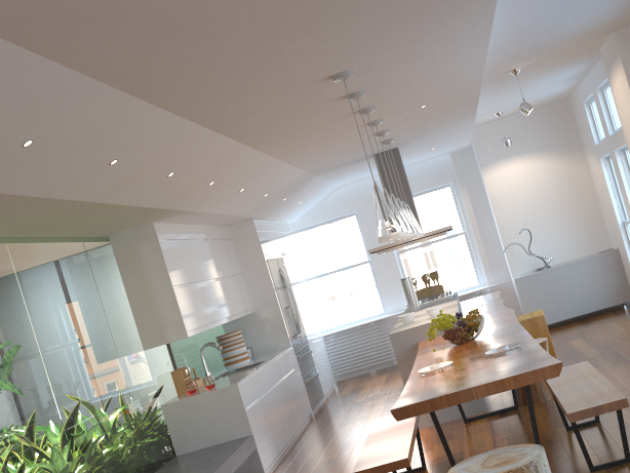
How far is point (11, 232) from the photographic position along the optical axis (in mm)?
5787

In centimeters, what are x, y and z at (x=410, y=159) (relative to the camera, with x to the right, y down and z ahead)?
(120, -96, 1140)

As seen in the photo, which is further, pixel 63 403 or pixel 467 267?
pixel 467 267

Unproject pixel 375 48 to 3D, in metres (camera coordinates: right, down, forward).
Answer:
(0.32, -0.99, 4.89)

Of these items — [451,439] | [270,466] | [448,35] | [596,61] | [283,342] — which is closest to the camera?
[448,35]

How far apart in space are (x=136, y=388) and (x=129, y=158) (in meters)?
2.56

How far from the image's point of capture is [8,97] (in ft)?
11.8

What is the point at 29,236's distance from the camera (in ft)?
20.3

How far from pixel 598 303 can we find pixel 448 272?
2.15 m

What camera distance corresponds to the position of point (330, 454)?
297 inches

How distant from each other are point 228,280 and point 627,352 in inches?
155

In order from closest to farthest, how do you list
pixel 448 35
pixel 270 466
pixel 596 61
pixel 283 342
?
pixel 448 35 → pixel 270 466 → pixel 596 61 → pixel 283 342

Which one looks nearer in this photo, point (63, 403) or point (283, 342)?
point (63, 403)

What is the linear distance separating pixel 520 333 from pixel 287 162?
10.4ft

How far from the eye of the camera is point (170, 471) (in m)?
6.82

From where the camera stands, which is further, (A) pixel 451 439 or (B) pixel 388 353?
(B) pixel 388 353

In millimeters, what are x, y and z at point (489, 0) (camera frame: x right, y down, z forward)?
(874, -1173, 4573)

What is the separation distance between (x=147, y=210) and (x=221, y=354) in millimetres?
2941

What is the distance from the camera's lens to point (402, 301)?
1230 centimetres

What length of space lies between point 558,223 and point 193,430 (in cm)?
598

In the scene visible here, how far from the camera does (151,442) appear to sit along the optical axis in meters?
7.11

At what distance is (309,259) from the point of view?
41.5 ft

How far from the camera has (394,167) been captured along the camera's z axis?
9663 mm
